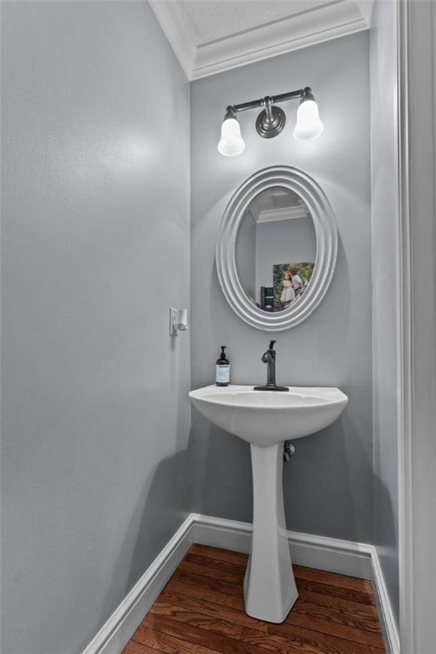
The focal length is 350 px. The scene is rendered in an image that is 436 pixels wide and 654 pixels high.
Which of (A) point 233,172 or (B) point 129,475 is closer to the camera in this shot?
(B) point 129,475

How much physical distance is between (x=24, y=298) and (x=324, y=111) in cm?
151

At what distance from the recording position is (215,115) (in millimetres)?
1749

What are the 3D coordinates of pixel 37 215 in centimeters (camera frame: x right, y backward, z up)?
(-43, -83, 26)

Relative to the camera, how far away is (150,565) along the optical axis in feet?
4.33

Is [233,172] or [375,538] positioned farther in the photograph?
[233,172]

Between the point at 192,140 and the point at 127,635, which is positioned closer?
the point at 127,635

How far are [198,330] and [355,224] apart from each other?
2.85 ft

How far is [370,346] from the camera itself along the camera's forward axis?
149 cm

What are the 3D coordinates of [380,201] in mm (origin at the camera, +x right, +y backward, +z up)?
(594, -1277, 460)

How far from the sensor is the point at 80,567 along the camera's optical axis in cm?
94

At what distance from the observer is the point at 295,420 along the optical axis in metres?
1.15

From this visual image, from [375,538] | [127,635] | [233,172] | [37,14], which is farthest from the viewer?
[233,172]

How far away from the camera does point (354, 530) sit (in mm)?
1488

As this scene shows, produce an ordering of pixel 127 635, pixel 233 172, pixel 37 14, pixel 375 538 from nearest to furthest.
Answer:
pixel 37 14
pixel 127 635
pixel 375 538
pixel 233 172

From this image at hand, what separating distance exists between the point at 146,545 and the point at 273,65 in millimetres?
2152

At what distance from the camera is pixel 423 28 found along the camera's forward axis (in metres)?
0.85

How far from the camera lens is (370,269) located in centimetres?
149

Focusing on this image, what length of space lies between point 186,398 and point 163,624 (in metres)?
0.84

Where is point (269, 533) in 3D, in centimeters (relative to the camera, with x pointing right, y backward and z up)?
(19, -129, -76)

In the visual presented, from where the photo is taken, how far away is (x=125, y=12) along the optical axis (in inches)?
48.1

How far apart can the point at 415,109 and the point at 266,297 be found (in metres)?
0.91

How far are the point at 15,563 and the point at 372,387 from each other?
1.33 meters
